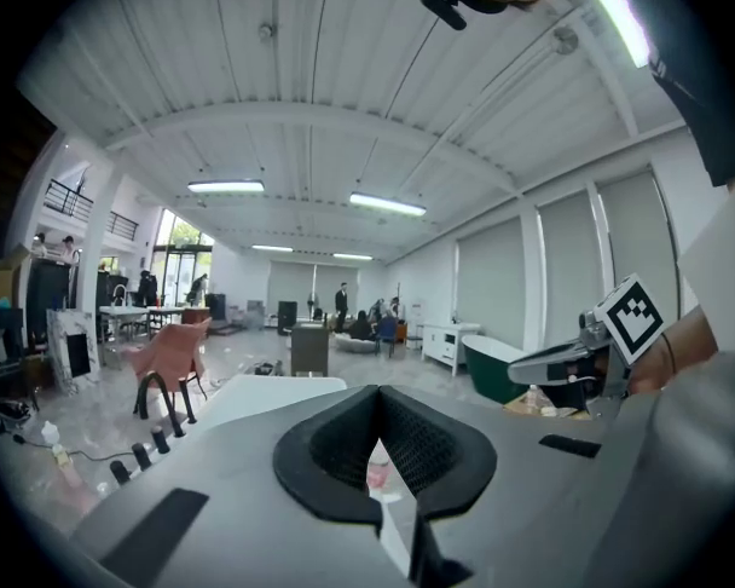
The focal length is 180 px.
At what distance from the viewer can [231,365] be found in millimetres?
2381

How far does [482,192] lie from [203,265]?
7510 mm

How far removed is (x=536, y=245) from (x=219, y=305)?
24.980 feet

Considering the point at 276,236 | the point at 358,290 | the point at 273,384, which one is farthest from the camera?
the point at 358,290

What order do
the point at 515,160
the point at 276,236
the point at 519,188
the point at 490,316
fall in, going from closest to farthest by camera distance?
the point at 515,160
the point at 519,188
the point at 490,316
the point at 276,236

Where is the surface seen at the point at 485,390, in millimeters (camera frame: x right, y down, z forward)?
(1458, 1199, 1872)

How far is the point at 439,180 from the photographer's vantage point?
231.5 cm

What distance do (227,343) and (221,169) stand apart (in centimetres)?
347.2

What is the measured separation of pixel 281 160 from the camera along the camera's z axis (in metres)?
1.999

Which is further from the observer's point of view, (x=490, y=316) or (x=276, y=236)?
(x=276, y=236)

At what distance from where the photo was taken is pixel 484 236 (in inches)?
115.20

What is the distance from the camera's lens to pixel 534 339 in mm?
1855

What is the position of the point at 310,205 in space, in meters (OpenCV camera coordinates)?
(-1.051, -1.622, 3.080)

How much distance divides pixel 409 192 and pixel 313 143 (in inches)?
64.11

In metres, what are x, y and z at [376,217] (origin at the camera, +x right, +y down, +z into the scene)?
(0.171, -1.490, 3.386)

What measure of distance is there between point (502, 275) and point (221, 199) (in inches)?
197.98

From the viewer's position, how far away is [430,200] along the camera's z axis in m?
2.841

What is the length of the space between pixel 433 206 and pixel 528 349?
277.7 centimetres

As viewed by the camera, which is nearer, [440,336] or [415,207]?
[415,207]

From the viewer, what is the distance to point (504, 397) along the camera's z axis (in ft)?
5.267

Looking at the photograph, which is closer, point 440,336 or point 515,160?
point 515,160

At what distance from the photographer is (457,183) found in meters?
2.301

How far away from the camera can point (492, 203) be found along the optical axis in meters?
2.355
